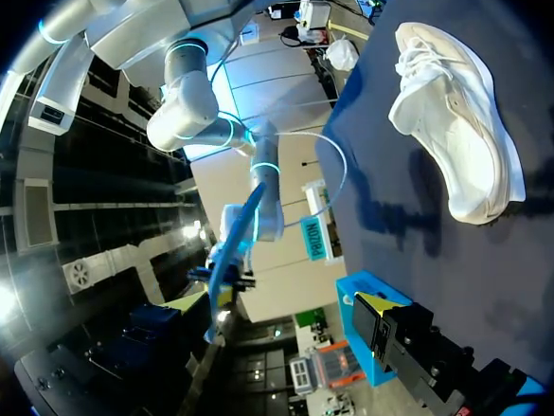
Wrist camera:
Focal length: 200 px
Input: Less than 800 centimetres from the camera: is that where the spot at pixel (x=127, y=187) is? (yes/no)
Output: yes
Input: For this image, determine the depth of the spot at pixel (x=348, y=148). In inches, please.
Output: approx. 25.7 inches
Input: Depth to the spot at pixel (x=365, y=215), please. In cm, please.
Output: approx. 65.7 centimetres
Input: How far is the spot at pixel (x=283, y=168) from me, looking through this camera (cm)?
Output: approx. 225.0 centimetres
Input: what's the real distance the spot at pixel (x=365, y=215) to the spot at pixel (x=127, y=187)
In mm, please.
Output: approx. 5914 millimetres
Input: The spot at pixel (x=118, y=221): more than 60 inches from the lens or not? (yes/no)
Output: yes
